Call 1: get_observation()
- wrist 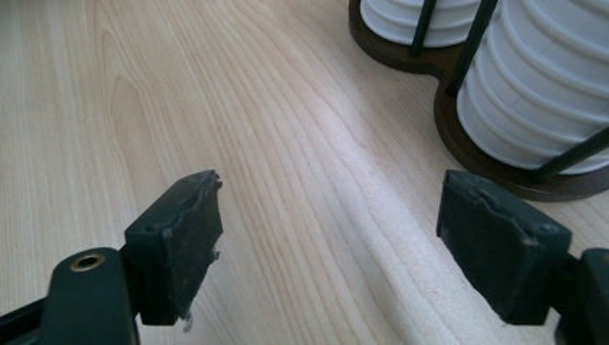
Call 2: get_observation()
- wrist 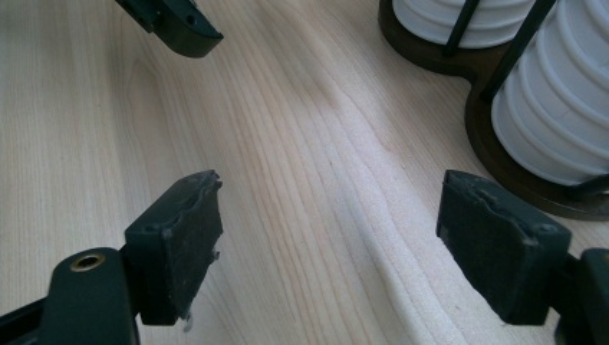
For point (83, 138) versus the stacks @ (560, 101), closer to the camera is the stacks @ (560, 101).
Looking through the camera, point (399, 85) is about 197 mm away.
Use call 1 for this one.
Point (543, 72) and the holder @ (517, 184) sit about 63 mm from each other.
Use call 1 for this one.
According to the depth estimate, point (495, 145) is 156 mm from the camera.
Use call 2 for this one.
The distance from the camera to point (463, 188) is 84 mm.
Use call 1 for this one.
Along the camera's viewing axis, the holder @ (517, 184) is 157 mm out.
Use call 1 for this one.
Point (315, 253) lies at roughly 165 mm from the camera.
